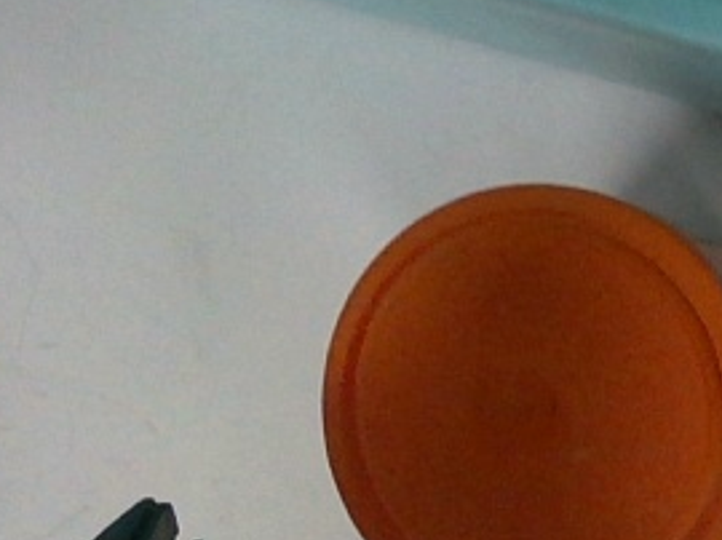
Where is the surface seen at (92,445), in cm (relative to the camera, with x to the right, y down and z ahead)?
(-5.5, 3.6, 22.6)

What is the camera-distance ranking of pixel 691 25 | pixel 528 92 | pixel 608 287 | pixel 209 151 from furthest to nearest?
pixel 209 151 → pixel 528 92 → pixel 608 287 → pixel 691 25

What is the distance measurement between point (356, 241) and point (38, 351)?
0.075 m

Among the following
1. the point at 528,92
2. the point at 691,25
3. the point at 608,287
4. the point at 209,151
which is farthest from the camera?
the point at 209,151

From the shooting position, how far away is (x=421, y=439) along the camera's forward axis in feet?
0.381

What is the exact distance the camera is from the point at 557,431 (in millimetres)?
110

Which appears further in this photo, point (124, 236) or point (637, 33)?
point (124, 236)

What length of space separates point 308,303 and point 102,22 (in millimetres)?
74

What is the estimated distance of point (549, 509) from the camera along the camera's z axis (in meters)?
0.110

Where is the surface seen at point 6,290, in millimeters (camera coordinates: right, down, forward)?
(-74, 4, 235)

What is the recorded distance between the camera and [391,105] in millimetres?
202

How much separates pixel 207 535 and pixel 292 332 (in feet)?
0.147

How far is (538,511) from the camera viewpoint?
0.111 metres

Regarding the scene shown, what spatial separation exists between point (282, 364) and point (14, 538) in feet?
0.242

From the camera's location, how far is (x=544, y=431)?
111 mm

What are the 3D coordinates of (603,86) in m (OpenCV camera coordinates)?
(0.043, -0.033, 0.186)

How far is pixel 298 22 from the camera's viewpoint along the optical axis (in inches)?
8.25

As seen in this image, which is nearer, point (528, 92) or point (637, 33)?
point (637, 33)

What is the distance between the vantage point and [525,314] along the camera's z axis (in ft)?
0.366

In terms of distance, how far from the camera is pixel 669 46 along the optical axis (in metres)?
0.091

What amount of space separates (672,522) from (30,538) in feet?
0.541

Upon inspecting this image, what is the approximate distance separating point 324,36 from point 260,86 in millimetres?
16
